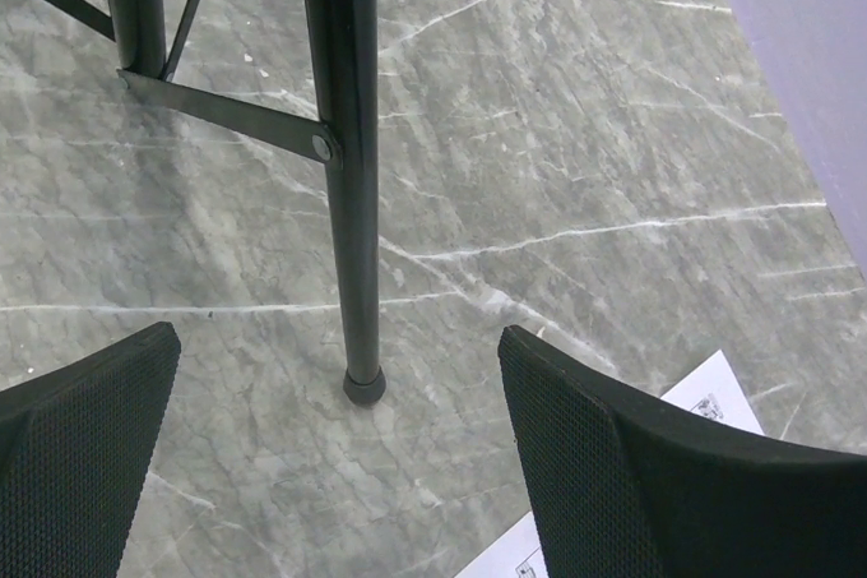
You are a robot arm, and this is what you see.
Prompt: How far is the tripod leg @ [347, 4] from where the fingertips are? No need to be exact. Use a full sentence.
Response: The gap from the gripper tips to the tripod leg @ [347, 4] is around 3 inches.

